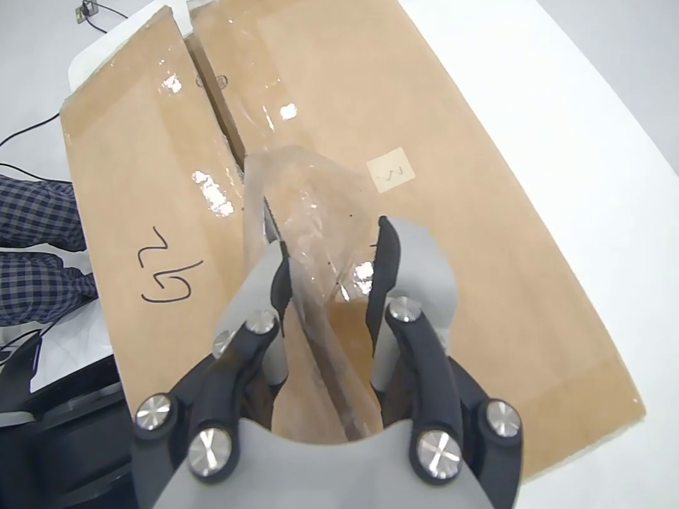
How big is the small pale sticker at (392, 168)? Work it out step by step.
Actual size ≈ 2.1 cm
Endpoints: (372, 178), (409, 161)
Size in the image = sqrt((409 - 372)^2 + (178 - 161)^2) = 41 px
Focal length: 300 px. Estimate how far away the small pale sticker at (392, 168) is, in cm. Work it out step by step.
Distance from the camera = focal length * actual size / size in the image = 300 * 2.1 / 41 = 15.4 cm
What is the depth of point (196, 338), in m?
0.161
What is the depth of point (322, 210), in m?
0.150
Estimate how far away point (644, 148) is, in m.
0.276
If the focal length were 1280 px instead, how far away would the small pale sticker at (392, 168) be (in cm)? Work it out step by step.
Distance from the camera = focal length * actual size / size in the image = 1280 * 2.1 / 41 = 65.6 cm
